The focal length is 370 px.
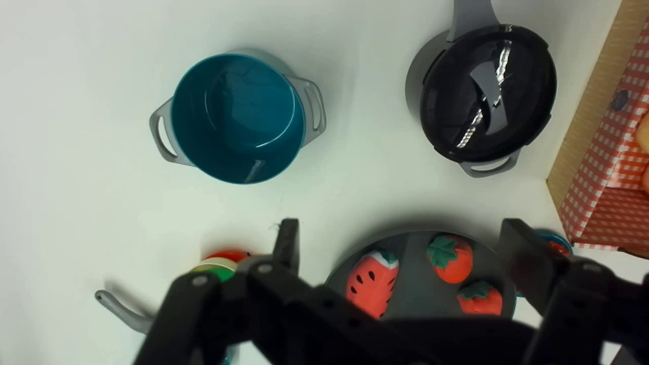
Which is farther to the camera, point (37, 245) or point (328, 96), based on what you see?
point (37, 245)

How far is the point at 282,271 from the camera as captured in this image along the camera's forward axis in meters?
0.115

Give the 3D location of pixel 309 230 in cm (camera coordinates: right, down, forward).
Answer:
(-2.1, 5.7, 45.7)

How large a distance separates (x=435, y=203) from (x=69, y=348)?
551 mm

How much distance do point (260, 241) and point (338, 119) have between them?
180mm

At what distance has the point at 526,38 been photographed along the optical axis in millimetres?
285

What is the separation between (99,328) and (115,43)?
391 mm

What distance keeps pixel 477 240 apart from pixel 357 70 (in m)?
0.240

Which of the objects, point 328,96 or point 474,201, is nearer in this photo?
point 328,96

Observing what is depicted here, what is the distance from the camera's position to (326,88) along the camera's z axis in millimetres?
383

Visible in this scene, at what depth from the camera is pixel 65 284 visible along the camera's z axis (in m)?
0.484

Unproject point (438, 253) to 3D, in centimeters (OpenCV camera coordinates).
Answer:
(12.9, 7.9, 42.5)

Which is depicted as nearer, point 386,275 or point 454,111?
point 454,111

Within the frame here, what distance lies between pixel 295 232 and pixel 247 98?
0.888 feet

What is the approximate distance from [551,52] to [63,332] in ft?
2.290

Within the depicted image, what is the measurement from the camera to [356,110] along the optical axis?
393mm

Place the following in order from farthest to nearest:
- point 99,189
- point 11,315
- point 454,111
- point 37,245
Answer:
point 11,315 → point 37,245 → point 99,189 → point 454,111

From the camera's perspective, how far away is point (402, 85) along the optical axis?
383mm

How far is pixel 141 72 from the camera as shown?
37.2 cm

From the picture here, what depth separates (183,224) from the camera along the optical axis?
1.472 feet

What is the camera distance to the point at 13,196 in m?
0.427

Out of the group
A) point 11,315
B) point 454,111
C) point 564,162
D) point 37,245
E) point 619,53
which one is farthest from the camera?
point 11,315

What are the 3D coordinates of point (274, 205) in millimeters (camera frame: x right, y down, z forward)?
(-61, 25, 441)
